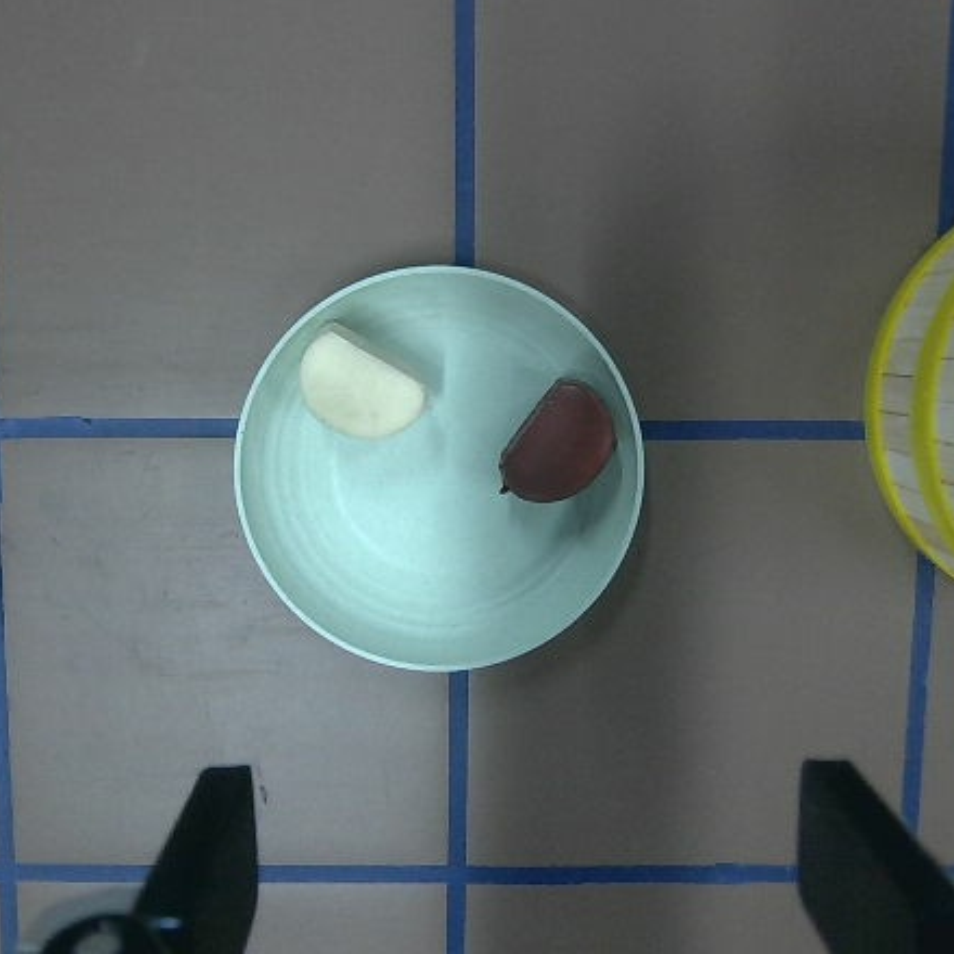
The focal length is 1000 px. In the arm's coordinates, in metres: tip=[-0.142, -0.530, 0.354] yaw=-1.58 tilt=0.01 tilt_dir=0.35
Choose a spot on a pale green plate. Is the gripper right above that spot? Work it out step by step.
Pale green plate: pixel (391, 543)
Spot straight below the gripper: (472, 485)
Gap right in the picture ~ -0.043 m
Gap up in the picture ~ -0.029 m
Picture right, in the arm's axes = (cos(yaw), sin(yaw)) = (cos(-1.58), sin(-1.58)) = (-0.009, -1.000)
Picture up, in the arm's axes = (-sin(yaw), cos(yaw)) = (1.000, -0.009)
Move = gap right * picture right + gap up * picture up = -0.043 * (-0.009, -1.000) + (-0.029) * (1.000, -0.009) = (-0.029, 0.043) m
Goal = tip + move = (-0.142, -0.530) + (-0.029, 0.043) = (-0.171, -0.487) m
Distance to move = sqrt((-0.029)**2 + 0.043**2) = 0.052 m
Lined up (within 0.02 m)? 0.052 >= 0.02, so no
